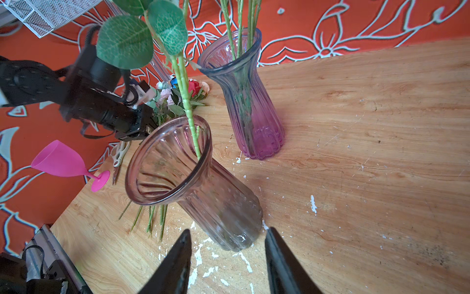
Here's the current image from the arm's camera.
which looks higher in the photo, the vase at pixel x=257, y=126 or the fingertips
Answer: the vase at pixel x=257, y=126
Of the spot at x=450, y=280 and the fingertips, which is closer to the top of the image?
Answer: the fingertips
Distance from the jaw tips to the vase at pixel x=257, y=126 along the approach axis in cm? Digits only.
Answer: 22.9
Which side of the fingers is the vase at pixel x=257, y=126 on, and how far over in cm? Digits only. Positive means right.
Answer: 4.9
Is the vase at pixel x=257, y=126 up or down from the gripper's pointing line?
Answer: down
